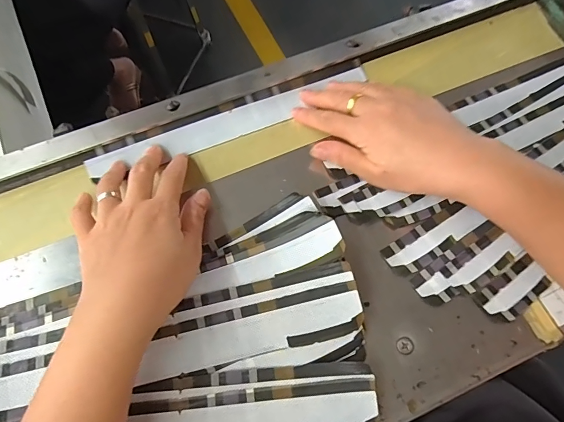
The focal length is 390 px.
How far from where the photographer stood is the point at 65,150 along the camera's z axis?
330 millimetres

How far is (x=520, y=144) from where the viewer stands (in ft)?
1.136

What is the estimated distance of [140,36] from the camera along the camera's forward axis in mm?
1071

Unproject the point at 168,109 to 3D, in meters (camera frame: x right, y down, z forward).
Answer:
(-0.102, -0.091, 0.353)

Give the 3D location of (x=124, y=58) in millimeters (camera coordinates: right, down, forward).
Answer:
(-478, -462, 1194)

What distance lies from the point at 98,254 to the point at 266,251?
117 millimetres

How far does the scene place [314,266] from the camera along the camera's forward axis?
29.0cm

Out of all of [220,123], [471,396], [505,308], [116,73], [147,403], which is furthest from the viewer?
[116,73]

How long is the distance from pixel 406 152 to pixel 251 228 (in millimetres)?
131

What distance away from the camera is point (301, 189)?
33.2cm

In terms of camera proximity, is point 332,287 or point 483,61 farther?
point 483,61

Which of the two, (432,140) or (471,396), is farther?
(471,396)

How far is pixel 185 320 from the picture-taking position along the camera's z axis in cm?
28.1

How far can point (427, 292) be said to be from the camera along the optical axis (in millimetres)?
301

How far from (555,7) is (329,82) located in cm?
25.1

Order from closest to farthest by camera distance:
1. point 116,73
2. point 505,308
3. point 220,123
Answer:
point 505,308
point 220,123
point 116,73

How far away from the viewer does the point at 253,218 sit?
12.48 inches

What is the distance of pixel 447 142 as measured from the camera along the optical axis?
0.279m

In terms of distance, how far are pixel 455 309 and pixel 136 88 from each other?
1.214 meters

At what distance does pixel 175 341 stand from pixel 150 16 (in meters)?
1.030

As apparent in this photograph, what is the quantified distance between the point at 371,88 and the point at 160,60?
988mm

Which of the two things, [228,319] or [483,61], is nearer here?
[228,319]

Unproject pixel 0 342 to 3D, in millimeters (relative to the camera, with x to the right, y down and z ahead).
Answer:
(-196, 92, 275)
